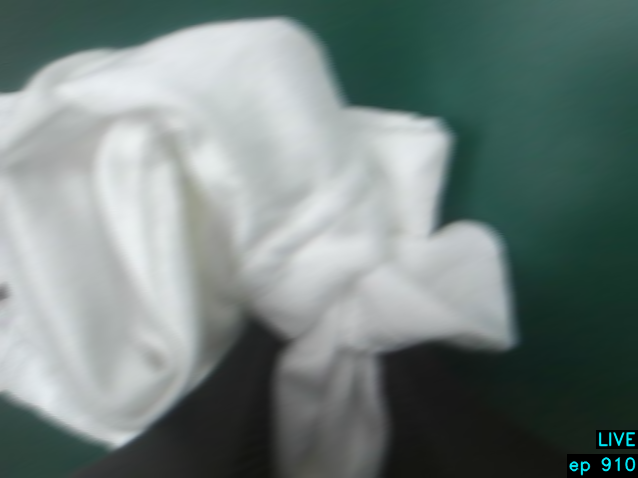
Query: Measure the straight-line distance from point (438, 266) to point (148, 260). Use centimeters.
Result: about 6 cm
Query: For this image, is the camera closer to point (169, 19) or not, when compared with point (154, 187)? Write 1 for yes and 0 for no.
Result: 0
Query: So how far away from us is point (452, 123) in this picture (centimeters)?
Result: about 10 cm
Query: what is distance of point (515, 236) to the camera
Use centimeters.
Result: about 10 cm
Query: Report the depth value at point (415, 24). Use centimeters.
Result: about 10 cm
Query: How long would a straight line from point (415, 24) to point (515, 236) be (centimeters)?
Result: about 5 cm
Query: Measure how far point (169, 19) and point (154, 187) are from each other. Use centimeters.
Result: about 6 cm
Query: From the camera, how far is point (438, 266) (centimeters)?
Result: about 9 cm
